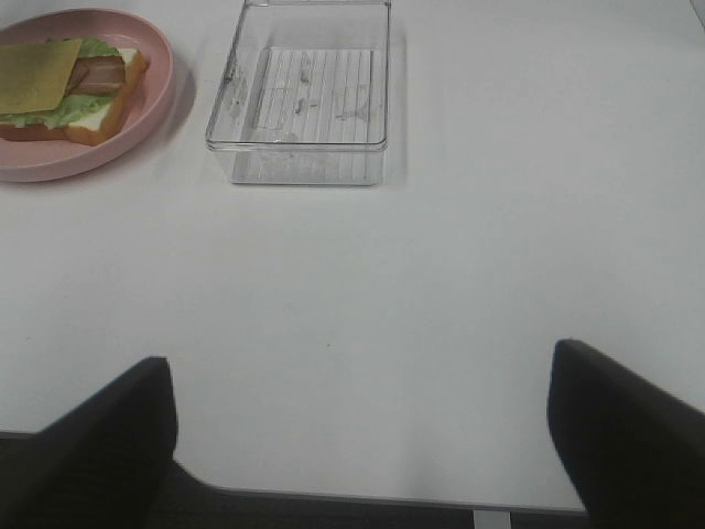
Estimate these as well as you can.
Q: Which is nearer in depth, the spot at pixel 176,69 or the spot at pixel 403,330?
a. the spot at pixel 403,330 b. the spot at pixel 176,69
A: a. the spot at pixel 403,330
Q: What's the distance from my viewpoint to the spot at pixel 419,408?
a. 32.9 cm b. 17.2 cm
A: a. 32.9 cm
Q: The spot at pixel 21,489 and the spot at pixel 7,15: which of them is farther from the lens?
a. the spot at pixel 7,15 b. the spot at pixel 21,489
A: a. the spot at pixel 7,15
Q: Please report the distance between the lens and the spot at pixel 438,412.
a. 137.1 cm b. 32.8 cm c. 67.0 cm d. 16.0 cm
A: b. 32.8 cm
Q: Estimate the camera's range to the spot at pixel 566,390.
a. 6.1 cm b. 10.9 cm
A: b. 10.9 cm
